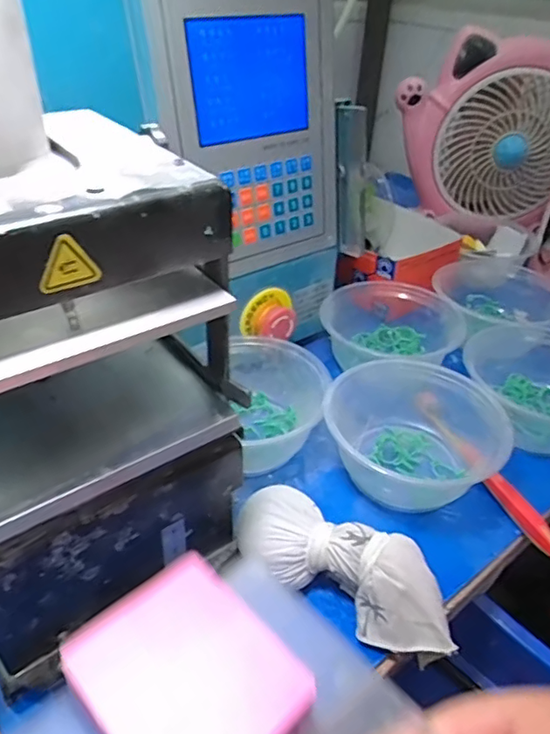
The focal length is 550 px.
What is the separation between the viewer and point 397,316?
605 mm

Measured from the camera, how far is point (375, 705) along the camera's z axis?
0.219m

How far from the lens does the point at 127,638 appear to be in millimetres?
211

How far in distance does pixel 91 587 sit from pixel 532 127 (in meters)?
0.694

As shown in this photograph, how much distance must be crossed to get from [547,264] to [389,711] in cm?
59.7

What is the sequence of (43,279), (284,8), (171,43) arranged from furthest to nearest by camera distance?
(284,8), (171,43), (43,279)

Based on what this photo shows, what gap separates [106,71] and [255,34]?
0.135m

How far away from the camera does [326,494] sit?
0.432 m

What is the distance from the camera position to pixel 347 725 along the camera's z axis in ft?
0.704

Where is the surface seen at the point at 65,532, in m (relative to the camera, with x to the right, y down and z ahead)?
(-0.102, 0.081, 0.268)

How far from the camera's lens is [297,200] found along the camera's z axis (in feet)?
1.572

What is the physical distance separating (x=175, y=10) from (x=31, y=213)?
25.3cm

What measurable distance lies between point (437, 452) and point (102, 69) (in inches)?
14.36

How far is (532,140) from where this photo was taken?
0.676 metres

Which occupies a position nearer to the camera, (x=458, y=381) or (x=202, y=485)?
(x=202, y=485)

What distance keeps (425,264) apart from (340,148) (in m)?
0.166

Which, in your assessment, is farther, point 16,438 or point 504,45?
point 504,45

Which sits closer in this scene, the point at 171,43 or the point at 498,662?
the point at 171,43

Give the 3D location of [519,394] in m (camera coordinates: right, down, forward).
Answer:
(0.222, 0.025, 0.498)

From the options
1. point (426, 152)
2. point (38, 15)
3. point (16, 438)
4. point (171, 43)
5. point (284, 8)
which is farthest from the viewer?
point (426, 152)

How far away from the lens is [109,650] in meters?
0.206

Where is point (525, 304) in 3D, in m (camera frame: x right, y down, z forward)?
(0.284, -0.071, 0.622)

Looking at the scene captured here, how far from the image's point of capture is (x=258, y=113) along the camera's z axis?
42.8 centimetres
